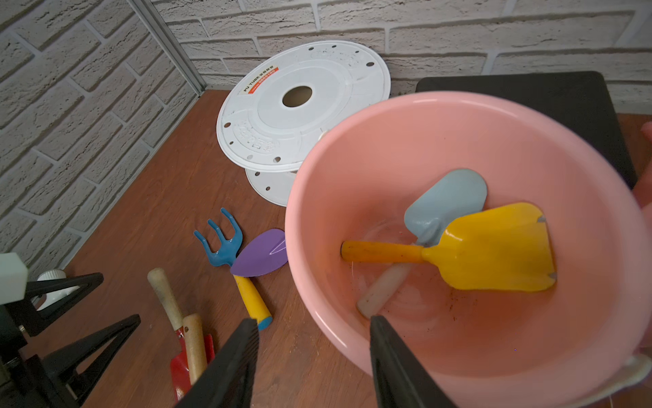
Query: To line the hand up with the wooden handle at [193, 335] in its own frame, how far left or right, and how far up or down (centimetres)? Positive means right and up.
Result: [-17.0, -21.1]
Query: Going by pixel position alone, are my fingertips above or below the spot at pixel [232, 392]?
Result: above
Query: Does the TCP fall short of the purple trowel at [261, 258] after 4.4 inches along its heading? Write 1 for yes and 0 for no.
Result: 1
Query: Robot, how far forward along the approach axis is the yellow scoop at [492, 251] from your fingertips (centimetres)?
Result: 9.3
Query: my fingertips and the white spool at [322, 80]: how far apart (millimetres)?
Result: 395
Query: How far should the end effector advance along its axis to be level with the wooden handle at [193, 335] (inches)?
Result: 5.6
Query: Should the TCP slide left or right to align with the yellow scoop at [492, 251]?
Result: right
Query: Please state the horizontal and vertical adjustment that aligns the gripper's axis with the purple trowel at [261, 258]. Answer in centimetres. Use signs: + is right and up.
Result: [-8.7, -15.1]
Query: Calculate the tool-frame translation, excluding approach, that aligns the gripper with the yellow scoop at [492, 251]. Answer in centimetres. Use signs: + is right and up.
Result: [14.9, -3.4]
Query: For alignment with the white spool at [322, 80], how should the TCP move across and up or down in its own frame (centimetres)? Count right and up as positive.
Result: [1.1, 8.5]
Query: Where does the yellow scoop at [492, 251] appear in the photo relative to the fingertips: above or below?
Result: above
